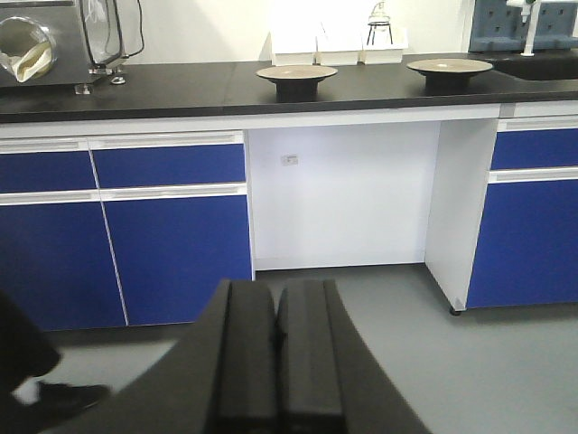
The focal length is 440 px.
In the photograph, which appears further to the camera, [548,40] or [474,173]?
[548,40]

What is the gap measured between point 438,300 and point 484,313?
14.7cm

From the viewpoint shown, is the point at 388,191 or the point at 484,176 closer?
the point at 484,176

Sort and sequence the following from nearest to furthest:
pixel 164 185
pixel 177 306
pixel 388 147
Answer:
1. pixel 164 185
2. pixel 177 306
3. pixel 388 147

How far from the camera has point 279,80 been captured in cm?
115.2

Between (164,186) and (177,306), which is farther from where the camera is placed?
(177,306)

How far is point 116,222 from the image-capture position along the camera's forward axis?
123.2cm

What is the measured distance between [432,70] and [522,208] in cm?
47.7

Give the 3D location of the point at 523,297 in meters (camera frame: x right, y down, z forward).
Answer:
(0.764, 0.312, 1.407)

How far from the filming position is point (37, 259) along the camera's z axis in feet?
4.15

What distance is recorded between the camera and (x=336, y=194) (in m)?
1.63

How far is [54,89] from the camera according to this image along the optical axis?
1.32m

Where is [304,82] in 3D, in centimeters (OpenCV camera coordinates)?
(6.9, -30.3, 117.6)

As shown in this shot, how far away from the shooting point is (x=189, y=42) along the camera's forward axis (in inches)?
68.67

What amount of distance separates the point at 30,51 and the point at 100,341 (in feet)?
2.86

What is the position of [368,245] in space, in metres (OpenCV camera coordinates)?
(0.345, 0.184, 1.722)

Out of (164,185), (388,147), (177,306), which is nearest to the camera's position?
(164,185)

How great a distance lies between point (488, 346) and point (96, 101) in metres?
1.33

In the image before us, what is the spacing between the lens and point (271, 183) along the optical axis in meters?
1.60

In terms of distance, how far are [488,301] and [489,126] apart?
22.14 inches

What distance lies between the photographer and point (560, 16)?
67.95 inches

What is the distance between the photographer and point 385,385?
2.99 inches

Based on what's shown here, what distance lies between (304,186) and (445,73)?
63.0cm
